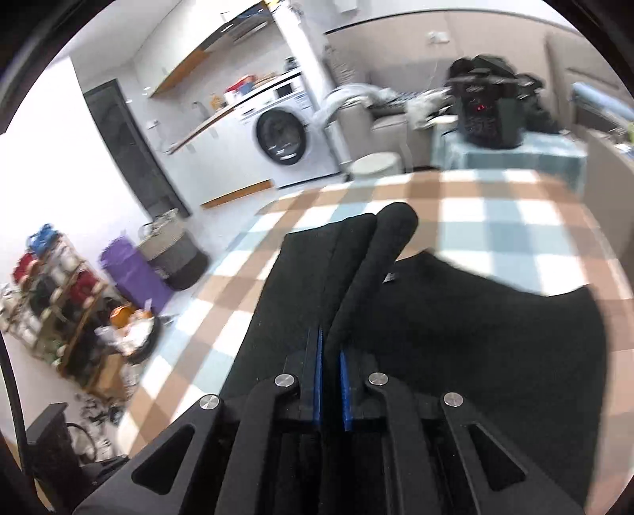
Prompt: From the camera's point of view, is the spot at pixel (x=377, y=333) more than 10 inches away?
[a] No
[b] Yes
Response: [a] No

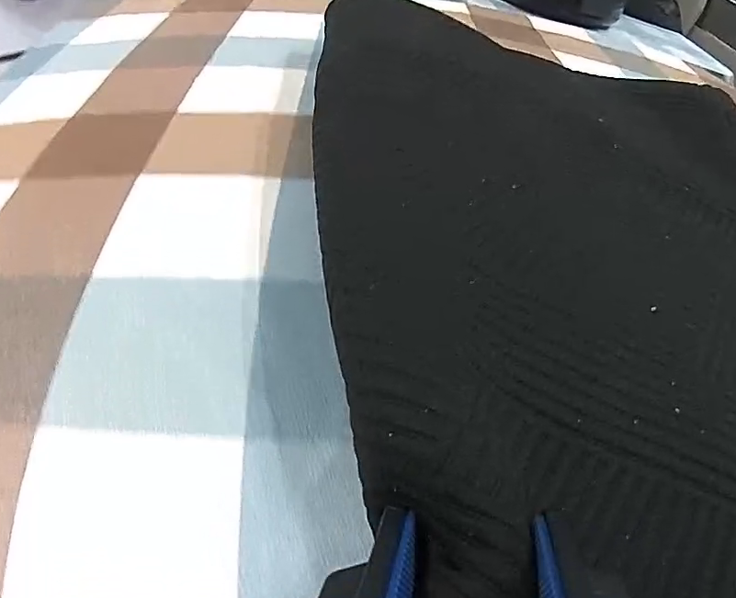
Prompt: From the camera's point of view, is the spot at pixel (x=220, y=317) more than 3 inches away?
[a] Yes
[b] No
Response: [a] Yes

